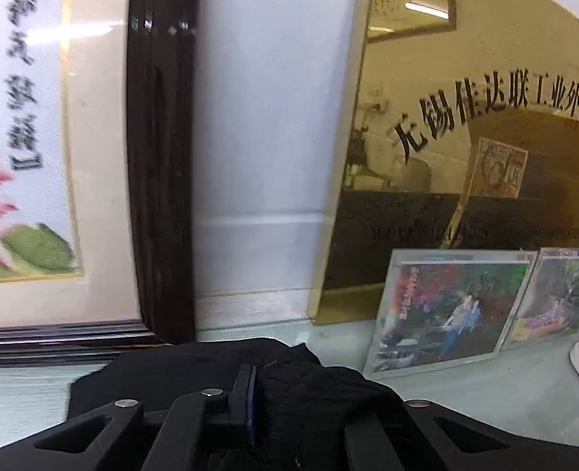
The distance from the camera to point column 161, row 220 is 12in.
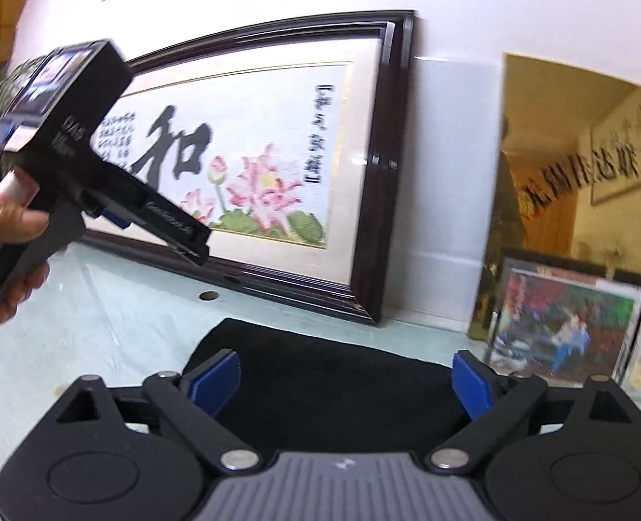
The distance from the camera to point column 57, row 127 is 5in.
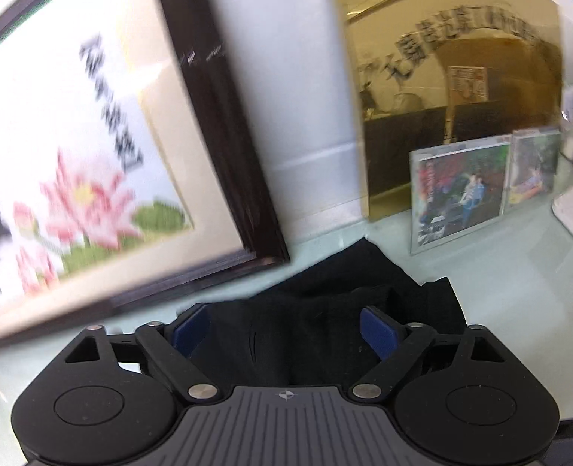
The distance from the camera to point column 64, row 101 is 8in.
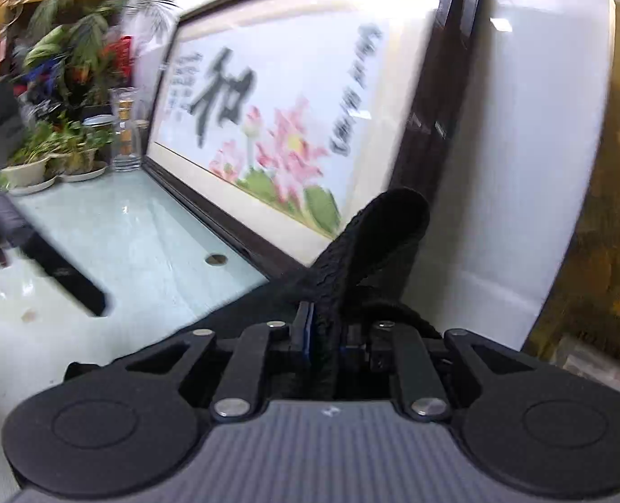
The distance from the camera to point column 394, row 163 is 12in.
